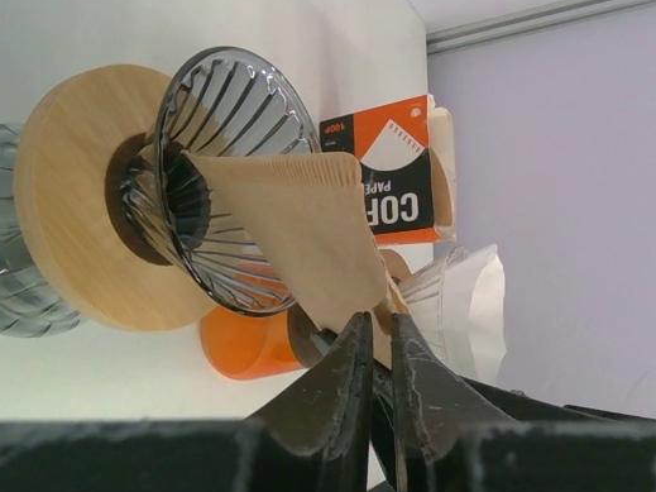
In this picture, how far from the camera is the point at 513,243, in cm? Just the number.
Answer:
86.1
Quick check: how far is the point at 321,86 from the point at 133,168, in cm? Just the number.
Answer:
39.9
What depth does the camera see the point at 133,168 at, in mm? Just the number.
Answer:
243
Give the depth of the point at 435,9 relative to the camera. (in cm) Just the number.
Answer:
88.1
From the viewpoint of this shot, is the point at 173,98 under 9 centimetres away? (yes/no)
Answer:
No
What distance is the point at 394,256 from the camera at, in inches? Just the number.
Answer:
15.7
